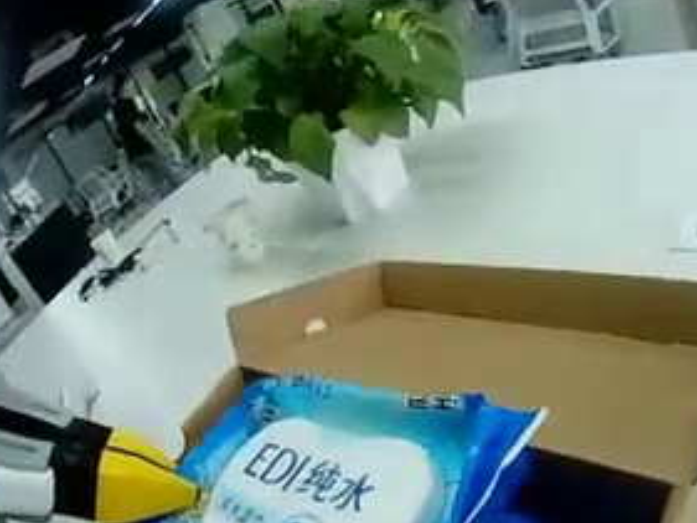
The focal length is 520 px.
Q: Depth to the point at x=321, y=23, please.
(A) 22.3 inches (B) 46.4 inches (C) 10.7 inches (D) 5.1 inches
A: A
Q: For this image, determine the depth of the point at x=388, y=105.
(A) 15.3 inches (B) 35.7 inches (C) 10.0 inches (D) 23.4 inches
A: D
Q: I wonder if the point at x=564, y=472 is further away from the camera than the point at x=532, y=26.
(A) No (B) Yes
A: A
Q: Which one is deeper in the image, the point at x=395, y=127 or the point at x=554, y=73?
(A) the point at x=395, y=127 (B) the point at x=554, y=73
A: B
Q: What distance separates the point at x=271, y=521 from the camera?
(A) 12.0 inches (B) 1.6 inches (C) 6.2 inches (D) 3.2 inches
A: C
Q: How long would a straight line from the point at x=321, y=23 to the point at x=395, y=127 be?
(A) 9.1 inches (B) 13.5 inches (C) 20.0 inches (D) 6.2 inches
A: D
